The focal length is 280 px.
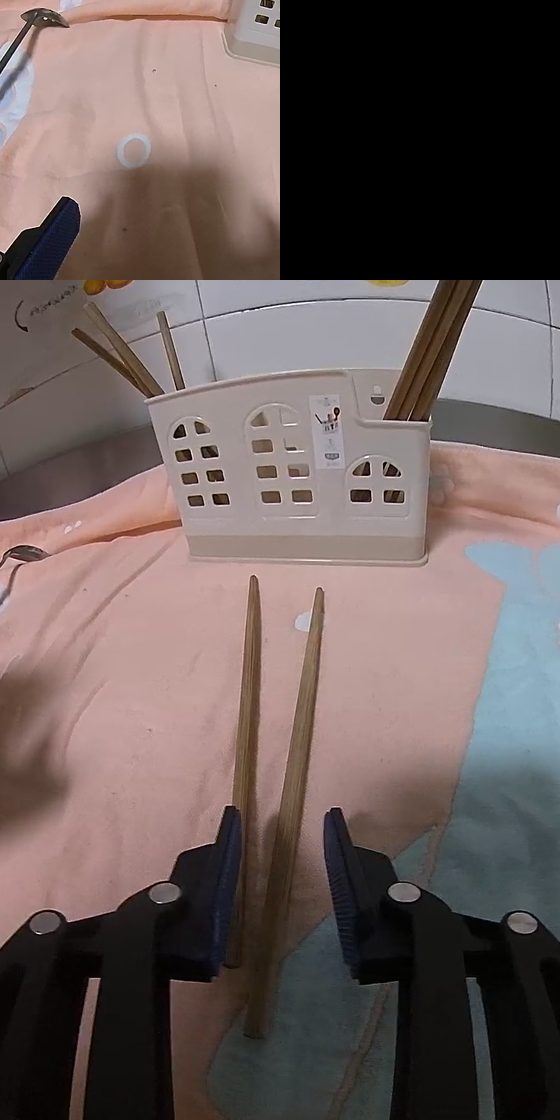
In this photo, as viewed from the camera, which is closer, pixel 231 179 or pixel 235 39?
pixel 231 179

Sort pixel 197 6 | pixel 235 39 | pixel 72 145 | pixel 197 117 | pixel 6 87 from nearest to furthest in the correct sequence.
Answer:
pixel 72 145 → pixel 197 117 → pixel 6 87 → pixel 235 39 → pixel 197 6

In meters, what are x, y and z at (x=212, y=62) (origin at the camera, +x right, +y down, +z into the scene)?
(0.074, -0.080, 0.275)

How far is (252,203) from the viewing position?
0.175m

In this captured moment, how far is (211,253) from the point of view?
0.155 metres

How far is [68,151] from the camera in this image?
199mm

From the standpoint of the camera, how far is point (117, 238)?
0.161m

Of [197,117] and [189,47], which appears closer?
[197,117]

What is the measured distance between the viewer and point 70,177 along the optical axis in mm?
186

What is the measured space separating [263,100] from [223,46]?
0.094 meters

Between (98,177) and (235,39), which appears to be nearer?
(98,177)

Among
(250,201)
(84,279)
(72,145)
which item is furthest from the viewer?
(72,145)

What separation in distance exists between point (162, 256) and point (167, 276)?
0.012m

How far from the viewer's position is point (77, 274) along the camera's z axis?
0.146 meters

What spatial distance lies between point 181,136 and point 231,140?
1.57 inches

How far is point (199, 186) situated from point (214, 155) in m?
0.029

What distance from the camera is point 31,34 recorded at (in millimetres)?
272

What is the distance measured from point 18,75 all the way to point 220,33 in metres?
0.239

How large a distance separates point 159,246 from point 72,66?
0.186 metres

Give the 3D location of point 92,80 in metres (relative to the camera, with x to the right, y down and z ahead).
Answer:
(-0.045, -0.053, 0.249)

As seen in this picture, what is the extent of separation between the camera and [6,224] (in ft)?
0.527

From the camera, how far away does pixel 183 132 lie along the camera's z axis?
8.40 inches

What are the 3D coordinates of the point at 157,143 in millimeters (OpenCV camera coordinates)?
(13, 3, 206)
